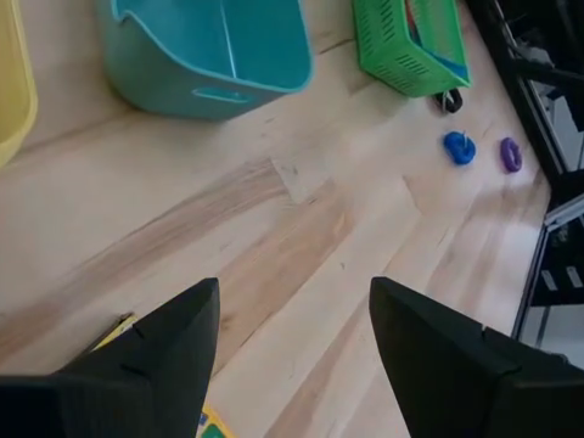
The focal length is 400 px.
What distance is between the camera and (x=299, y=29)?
0.220 metres

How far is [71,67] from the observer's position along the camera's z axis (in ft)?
0.608

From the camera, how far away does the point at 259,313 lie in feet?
0.751

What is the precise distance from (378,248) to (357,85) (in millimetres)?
149

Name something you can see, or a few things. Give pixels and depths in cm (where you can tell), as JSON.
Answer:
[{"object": "green basket", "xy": [413, 44]}, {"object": "teal bin", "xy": [217, 49], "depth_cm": 25.0}]

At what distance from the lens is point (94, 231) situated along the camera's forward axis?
17.6cm

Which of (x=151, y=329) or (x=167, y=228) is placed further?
(x=167, y=228)

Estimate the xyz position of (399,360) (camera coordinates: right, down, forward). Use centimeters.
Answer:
(2.4, 3.2, 9.0)

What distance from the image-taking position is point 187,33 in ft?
0.781

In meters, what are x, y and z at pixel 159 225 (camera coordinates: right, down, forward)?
(-0.068, 0.003, 0.199)

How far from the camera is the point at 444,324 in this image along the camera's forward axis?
0.256ft

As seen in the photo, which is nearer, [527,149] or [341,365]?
[341,365]

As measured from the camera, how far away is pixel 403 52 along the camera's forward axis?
1.105 feet

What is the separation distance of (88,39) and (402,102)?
309mm

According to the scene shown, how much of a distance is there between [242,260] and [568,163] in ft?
2.330

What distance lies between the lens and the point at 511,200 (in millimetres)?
564

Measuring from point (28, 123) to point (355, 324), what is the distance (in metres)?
0.236

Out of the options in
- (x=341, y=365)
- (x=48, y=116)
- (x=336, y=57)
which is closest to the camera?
(x=48, y=116)
